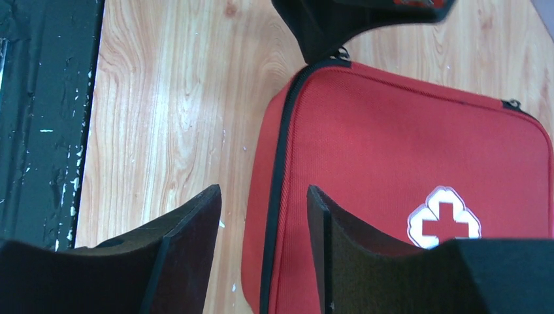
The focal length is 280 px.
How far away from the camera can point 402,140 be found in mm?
210

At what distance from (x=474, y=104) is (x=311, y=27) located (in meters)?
0.16

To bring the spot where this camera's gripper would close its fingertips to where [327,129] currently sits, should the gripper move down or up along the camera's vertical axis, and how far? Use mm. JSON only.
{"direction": "up", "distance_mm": 37}

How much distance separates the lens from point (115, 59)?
0.26 meters

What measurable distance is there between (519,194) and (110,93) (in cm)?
36.7

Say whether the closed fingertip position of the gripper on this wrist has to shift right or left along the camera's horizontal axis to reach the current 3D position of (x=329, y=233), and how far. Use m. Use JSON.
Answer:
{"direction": "right", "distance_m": 0.023}

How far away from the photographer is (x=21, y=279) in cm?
3.6

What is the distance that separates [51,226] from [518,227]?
15.31 inches

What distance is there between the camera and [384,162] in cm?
20.4

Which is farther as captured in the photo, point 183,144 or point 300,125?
point 183,144

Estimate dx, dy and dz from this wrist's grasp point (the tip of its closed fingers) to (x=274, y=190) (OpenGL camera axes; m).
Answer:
(0.006, -0.004, -0.038)

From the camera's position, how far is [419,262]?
0.04m

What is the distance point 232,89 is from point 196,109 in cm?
4.1

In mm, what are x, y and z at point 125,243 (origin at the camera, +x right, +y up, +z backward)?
(-39, -23, -73)

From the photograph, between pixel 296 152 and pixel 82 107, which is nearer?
pixel 296 152

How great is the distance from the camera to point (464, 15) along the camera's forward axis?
37.2 centimetres

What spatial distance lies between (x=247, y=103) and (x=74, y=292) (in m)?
0.25

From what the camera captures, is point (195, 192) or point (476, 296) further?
point (195, 192)

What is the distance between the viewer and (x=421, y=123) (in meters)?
0.22

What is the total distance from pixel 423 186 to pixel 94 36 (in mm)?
307

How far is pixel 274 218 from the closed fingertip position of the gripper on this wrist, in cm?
4.1

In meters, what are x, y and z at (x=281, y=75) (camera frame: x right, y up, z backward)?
(0.007, 0.084, -0.296)

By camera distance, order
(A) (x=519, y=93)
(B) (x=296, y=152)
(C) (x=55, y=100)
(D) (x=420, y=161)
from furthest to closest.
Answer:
(A) (x=519, y=93) > (C) (x=55, y=100) > (D) (x=420, y=161) > (B) (x=296, y=152)

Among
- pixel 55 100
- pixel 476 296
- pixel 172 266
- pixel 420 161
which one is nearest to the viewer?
pixel 476 296

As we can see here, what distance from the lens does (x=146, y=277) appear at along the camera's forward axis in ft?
0.20

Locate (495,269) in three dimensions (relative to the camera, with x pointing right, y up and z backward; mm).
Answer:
(25, -13, -31)

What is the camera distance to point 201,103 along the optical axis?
0.27 meters
